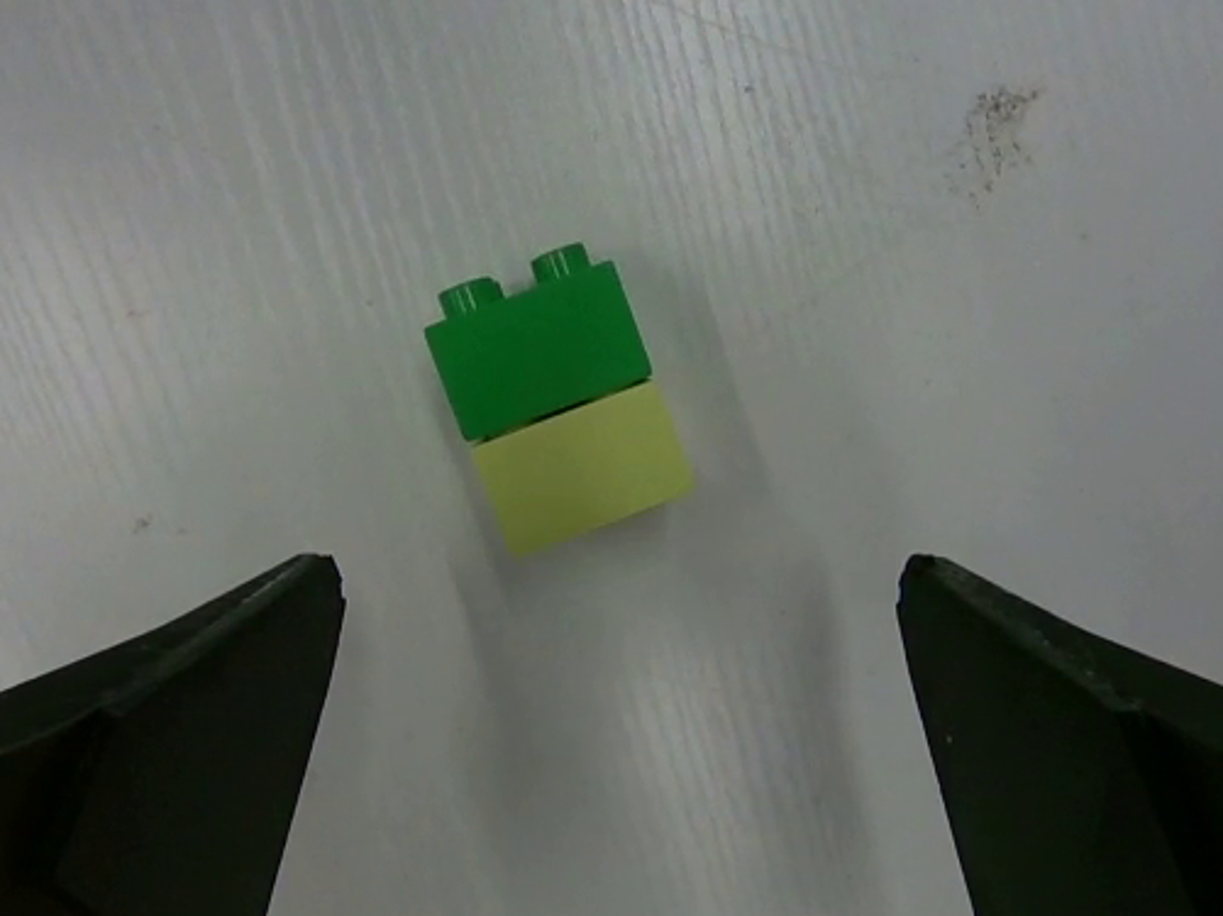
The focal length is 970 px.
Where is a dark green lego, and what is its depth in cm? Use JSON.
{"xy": [521, 357], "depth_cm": 14.9}
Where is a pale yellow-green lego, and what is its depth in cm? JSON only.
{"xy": [599, 462], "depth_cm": 15.2}
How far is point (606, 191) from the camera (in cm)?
17.6
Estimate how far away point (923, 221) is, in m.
0.179
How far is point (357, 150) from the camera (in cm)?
17.3
